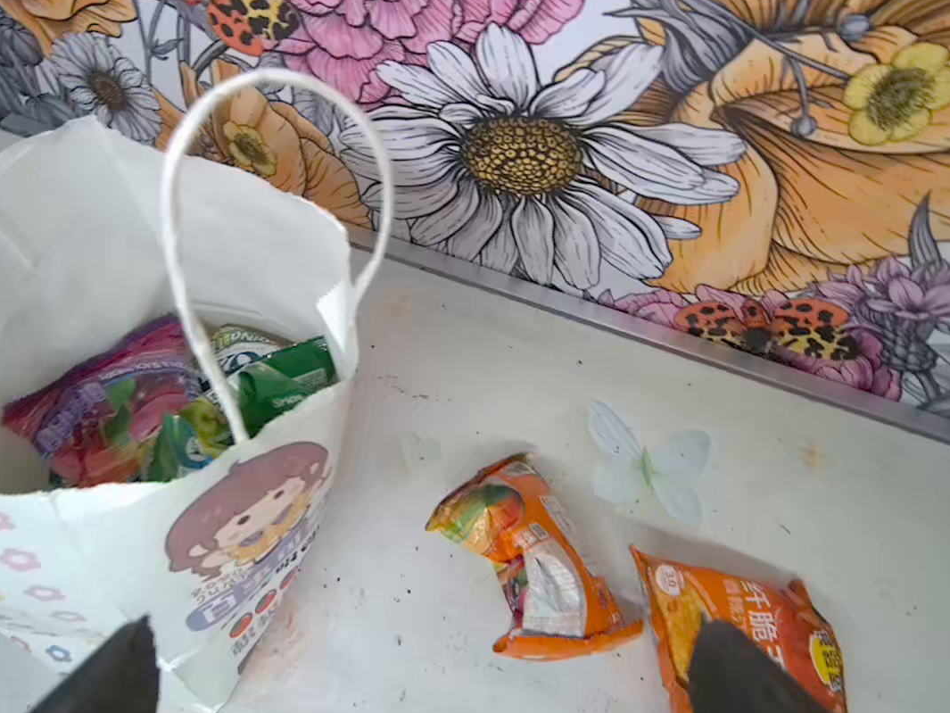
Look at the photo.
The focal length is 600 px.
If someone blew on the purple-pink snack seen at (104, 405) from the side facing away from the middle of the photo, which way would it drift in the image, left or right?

right

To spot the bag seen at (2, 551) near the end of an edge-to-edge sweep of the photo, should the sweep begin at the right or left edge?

right

